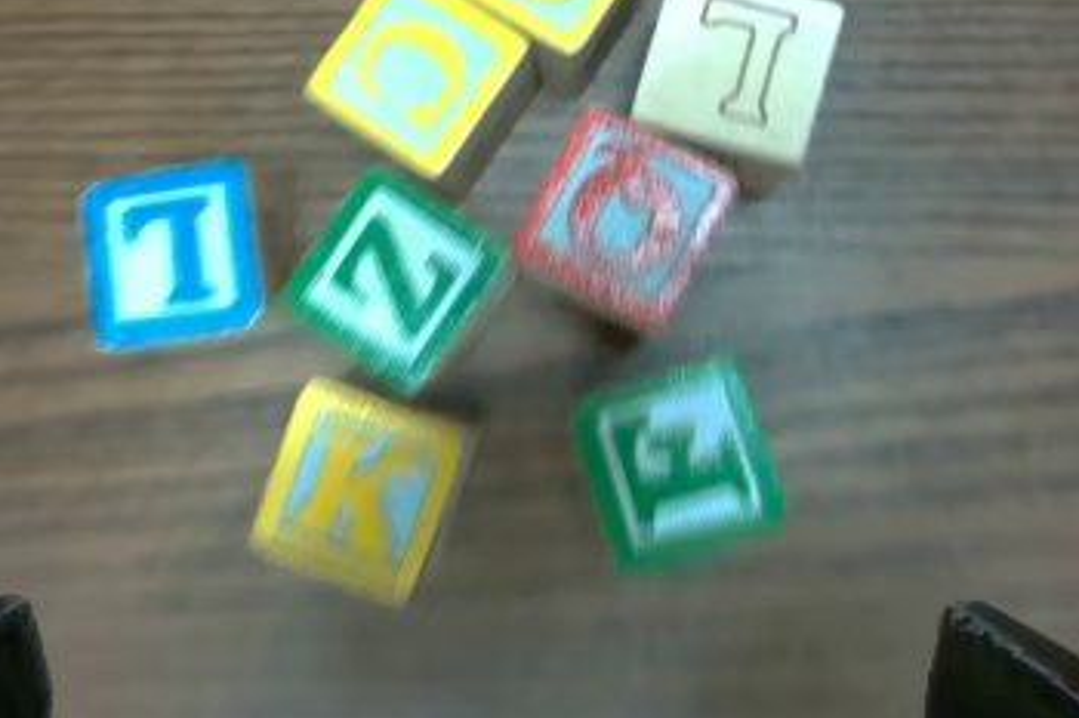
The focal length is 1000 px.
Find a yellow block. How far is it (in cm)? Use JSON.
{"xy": [371, 457], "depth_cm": 17.1}
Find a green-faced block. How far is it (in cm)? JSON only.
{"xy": [670, 436], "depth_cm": 16.6}
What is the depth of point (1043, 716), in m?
0.076
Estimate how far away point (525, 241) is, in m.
0.170
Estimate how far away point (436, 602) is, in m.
0.198
